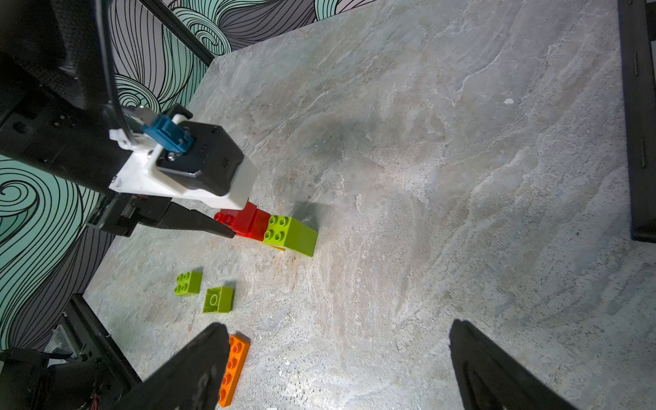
<question>Along the approach vector, what's the offset from the TCP to the lime green brick located at 219,295? Answer in a sentence.</question>
<answer>Along the tool axis, the lime green brick located at 219,295 sits beyond the tool tip by 16.3 cm.</answer>
<question>Left/right offset of the lime green brick located at 219,295 with respect to the end effector? Answer in a sentence.</question>
<answer>Relative to the jaws, the side-to-side position of the lime green brick located at 219,295 is 15.7 cm to the left.</answer>
